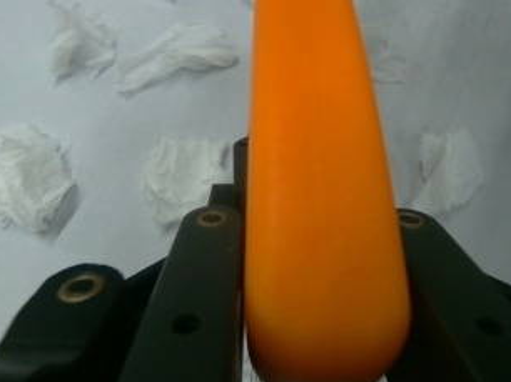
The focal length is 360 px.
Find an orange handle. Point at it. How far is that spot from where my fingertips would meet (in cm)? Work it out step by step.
Where the fingertips would meet: pixel (281, 184), depth ≈ 10.8 cm
Orange handle: pixel (328, 311), depth ≈ 6.0 cm
Ahead = object depth − fingertip depth = 6.0 − 10.8 = -4.8 cm
Right of the fingertips ≈ 0.6 cm
Down from the fingertips ≈ 2.3 cm
Total distance = √(ahead² + right² + down²) = √((-4.8)² + 0.6² + 2.3²) = 5.4 cm
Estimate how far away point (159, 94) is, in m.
0.22
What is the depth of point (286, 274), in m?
0.06
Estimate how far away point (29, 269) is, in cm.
19.0
